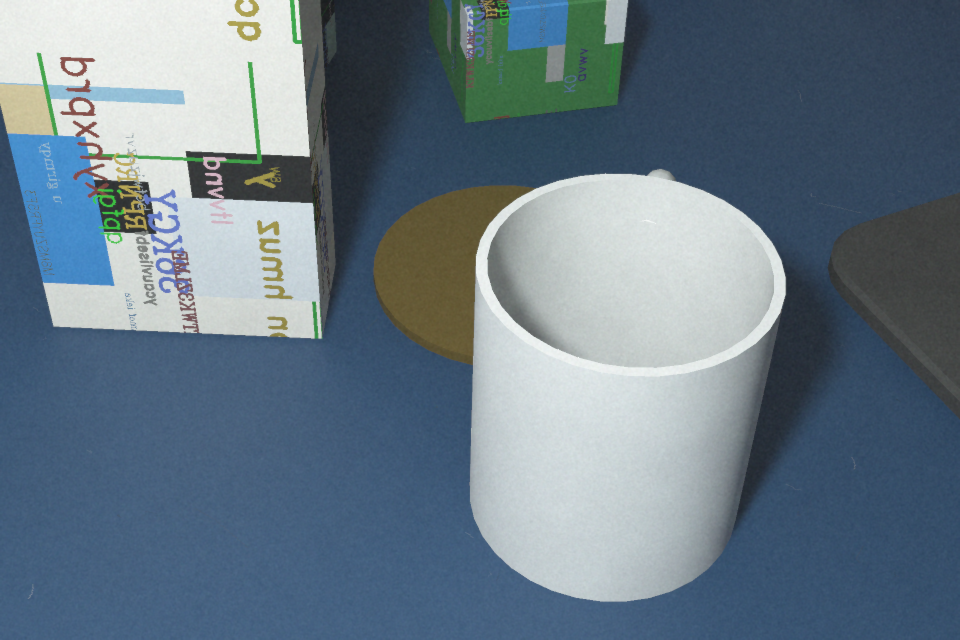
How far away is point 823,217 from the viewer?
55.3cm

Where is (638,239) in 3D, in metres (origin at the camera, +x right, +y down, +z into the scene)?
(0.047, -0.024, 0.430)

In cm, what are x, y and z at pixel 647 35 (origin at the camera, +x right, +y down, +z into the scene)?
(7.4, -12.5, 64.4)

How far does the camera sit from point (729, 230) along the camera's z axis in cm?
40.9

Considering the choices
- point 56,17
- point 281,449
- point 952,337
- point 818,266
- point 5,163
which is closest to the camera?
point 56,17

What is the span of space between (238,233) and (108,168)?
4.5cm

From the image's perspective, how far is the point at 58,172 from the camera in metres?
0.45

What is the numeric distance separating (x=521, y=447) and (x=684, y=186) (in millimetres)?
89

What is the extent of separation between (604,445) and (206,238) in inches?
6.38

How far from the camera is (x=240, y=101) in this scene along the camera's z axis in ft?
1.42

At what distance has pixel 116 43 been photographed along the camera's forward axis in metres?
0.42

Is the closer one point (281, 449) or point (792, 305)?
point (281, 449)

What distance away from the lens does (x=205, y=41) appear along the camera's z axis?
1.373 feet

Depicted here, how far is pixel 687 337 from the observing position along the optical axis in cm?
44.5

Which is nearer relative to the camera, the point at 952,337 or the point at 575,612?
the point at 575,612

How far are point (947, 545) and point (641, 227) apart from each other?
0.13 meters

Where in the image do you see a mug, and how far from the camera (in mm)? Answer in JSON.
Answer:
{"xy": [612, 437], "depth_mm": 374}

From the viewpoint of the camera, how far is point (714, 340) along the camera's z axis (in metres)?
0.44
